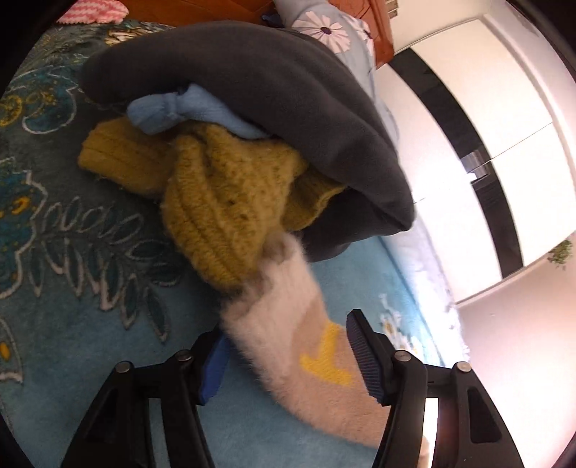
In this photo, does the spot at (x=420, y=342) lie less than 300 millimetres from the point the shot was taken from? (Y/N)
N
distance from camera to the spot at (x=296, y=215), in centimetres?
approx. 17.5 centimetres
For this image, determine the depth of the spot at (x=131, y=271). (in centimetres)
approx. 9.4 centimetres
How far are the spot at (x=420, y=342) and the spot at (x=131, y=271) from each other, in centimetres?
approx. 51.4 centimetres
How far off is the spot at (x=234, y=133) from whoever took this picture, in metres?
approx. 0.097 metres
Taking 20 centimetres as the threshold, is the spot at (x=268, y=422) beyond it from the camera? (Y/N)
N
